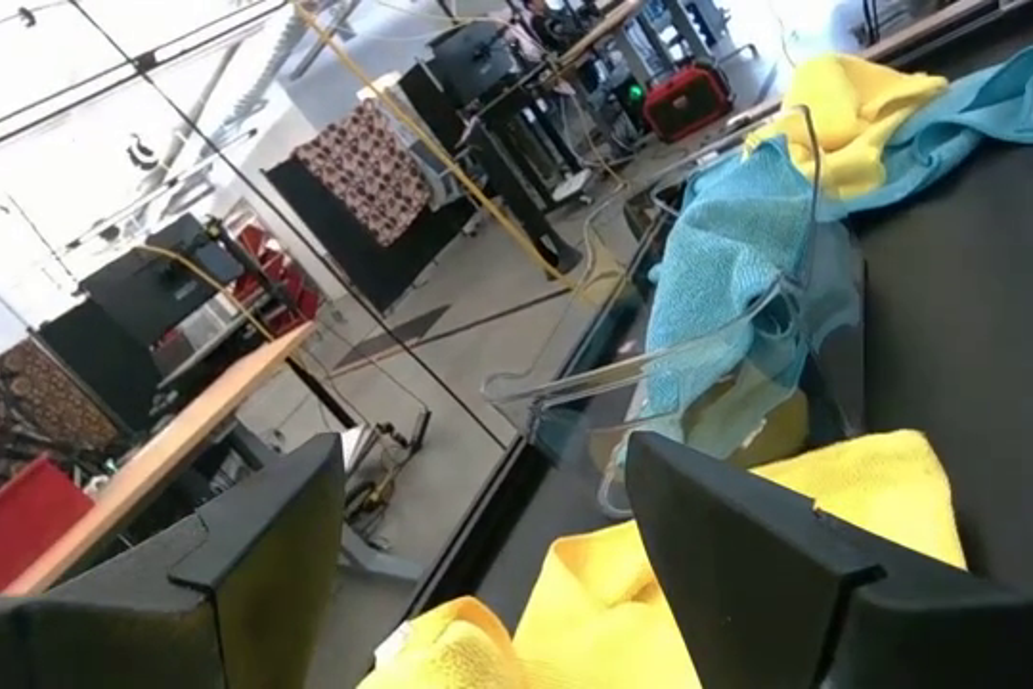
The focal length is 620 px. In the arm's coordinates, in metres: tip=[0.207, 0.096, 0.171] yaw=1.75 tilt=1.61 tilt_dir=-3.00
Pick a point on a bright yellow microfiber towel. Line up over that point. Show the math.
Bright yellow microfiber towel: pixel (599, 640)
Where the gripper would land: below the picture
Error right in the picture: about -0.041 m
Error up in the picture: about 0.107 m
Picture right, in the arm's axes = (cos(yaw), sin(yaw)) = (cos(1.75), sin(1.75)) = (-0.178, 0.984)
Picture up, in the arm's axes = (-sin(yaw), cos(yaw)) = (-0.984, -0.178)
Move = error right * picture right + error up * picture up = -0.041 * (-0.178, 0.984) + 0.107 * (-0.984, -0.178) = (-0.098, -0.059) m
Target = tip + move = (0.207, 0.096) + (-0.098, -0.059) = (0.109, 0.037) m
Length of the move = sqrt((-0.098)^2 + (-0.059)^2) = 0.114 m
Lined up before the move (within 0.02 m)? 0.114 >= 0.02, so no
